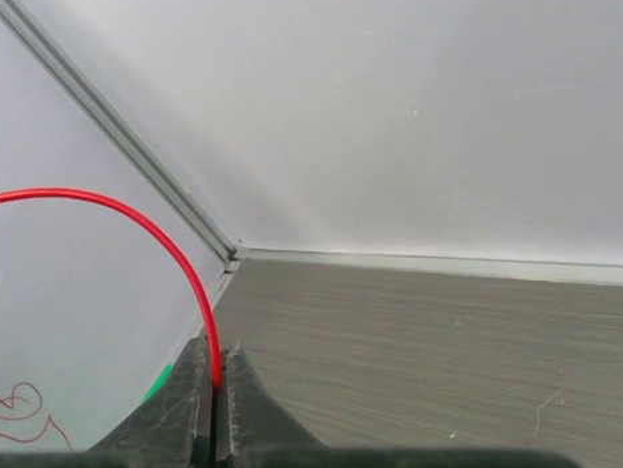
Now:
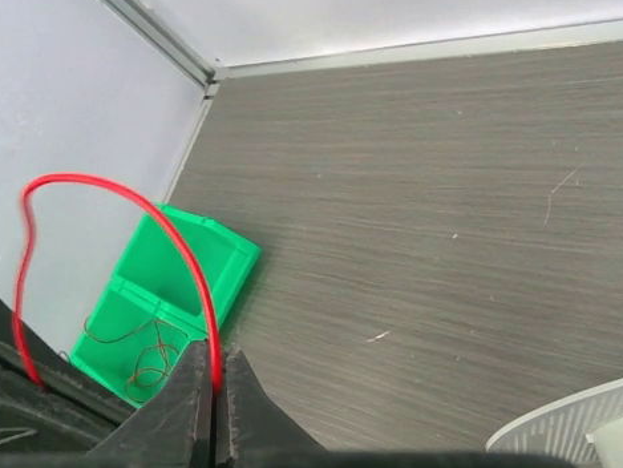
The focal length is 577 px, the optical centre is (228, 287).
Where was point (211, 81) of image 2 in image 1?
[232, 258]
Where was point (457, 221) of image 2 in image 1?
[454, 422]
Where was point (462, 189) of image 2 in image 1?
[459, 393]
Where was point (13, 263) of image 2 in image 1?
[26, 404]
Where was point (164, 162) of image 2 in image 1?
[179, 324]
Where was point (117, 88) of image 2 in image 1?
[148, 254]
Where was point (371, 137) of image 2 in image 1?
[377, 332]
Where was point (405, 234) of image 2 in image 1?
[406, 427]
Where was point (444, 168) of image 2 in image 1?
[443, 370]
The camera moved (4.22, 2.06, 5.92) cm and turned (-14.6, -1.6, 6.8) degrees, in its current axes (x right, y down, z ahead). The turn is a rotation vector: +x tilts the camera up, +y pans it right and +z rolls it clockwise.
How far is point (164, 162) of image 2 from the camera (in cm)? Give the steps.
Same point in image 1: (179, 324)
Lens distortion: small
With the camera's turn undone = (179, 324) rotated by (14.6, 1.6, -6.8) degrees = (191, 181)
Disparity in x = 191 - 164 = 27 px
Pixels from centre = 191 - 228 = -37 px
Depth = (focal length * move right - pixels from centre * move ahead) / disparity = (577 * 4.22 - (-37) * 5.92) / 27 = (2434.94 - (-219.04)) / 27 = 2653.98 / 27 = 98.3 cm
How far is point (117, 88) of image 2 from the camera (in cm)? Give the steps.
Same point in image 1: (148, 254)
Lens distortion: small
With the camera's turn undone = (148, 254) rotated by (14.6, 1.6, -6.8) degrees = (149, 111)
Disparity in x = 149 - 117 = 32 px
Pixels from centre = 149 - 228 = -79 px
Depth = (focal length * move right - pixels from centre * move ahead) / disparity = (577 * 4.22 - (-79) * 5.92) / 32 = (2434.94 - (-467.68)) / 32 = 2902.62 / 32 = 90.7 cm
